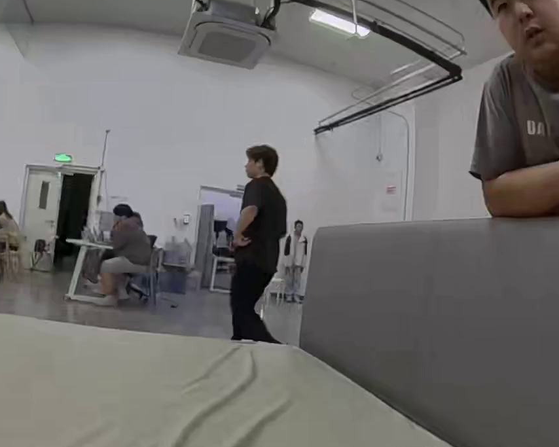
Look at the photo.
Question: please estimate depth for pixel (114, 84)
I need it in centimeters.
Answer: Its depth is about 657.4 cm.

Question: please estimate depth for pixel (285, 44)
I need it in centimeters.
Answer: Its depth is about 744.3 cm.

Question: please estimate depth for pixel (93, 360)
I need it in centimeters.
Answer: Its depth is about 87.6 cm.

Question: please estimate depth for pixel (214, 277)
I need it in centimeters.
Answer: Its depth is about 723.0 cm.

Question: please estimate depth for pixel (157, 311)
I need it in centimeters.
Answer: Its depth is about 428.4 cm.

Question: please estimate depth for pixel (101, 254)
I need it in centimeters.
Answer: Its depth is about 417.2 cm.

